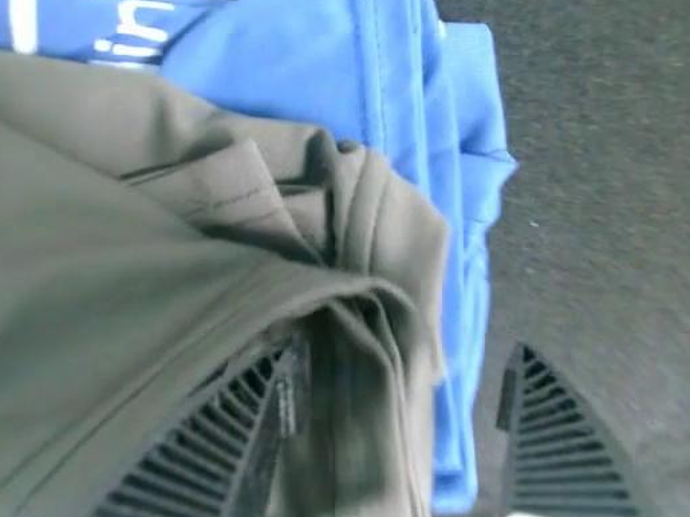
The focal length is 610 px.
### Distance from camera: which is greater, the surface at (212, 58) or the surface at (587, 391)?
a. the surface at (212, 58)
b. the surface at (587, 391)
b

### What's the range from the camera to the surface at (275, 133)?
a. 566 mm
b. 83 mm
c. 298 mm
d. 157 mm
d

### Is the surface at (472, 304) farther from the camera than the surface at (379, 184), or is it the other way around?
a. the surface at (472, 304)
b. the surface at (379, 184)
a

